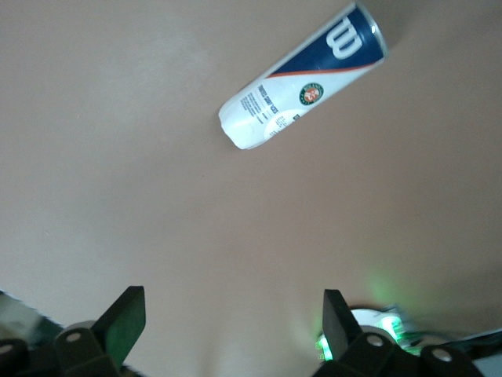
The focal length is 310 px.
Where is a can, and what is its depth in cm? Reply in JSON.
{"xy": [347, 47], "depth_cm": 32.8}
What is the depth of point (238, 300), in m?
0.686
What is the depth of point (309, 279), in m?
0.631
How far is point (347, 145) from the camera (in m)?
0.465
